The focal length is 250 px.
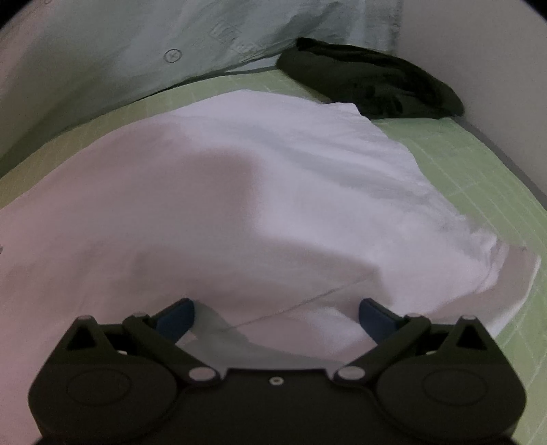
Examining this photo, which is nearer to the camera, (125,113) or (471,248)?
(471,248)

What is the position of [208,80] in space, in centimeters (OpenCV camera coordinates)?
(-12.7, -29.6, 38.7)

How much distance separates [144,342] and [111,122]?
40.5cm

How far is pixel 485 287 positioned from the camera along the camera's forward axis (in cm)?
13.5

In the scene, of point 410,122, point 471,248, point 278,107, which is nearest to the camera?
point 471,248

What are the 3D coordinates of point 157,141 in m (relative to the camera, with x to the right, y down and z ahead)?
(-0.112, -0.093, 0.203)

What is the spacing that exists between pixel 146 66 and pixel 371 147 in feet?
1.293

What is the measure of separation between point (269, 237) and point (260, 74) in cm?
39.3

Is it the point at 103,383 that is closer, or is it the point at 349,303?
the point at 103,383

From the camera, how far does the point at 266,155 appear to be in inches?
7.33

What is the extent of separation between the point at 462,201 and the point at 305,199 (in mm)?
181

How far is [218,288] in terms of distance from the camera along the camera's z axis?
0.467ft

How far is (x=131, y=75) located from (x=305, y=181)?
0.395 meters

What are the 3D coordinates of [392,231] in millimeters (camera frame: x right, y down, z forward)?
(77, -6, 159)

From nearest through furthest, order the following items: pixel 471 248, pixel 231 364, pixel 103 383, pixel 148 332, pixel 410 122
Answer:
pixel 103 383 < pixel 148 332 < pixel 231 364 < pixel 471 248 < pixel 410 122

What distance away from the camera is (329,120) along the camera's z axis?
231 millimetres

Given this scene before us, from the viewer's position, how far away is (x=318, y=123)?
0.738ft

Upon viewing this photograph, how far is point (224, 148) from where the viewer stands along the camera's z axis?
7.48 inches

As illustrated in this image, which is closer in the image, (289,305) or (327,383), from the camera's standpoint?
(327,383)

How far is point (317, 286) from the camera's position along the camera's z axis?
5.66 inches

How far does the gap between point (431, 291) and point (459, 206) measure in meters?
0.130

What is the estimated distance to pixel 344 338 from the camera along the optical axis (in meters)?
0.131

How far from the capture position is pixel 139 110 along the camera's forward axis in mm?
329
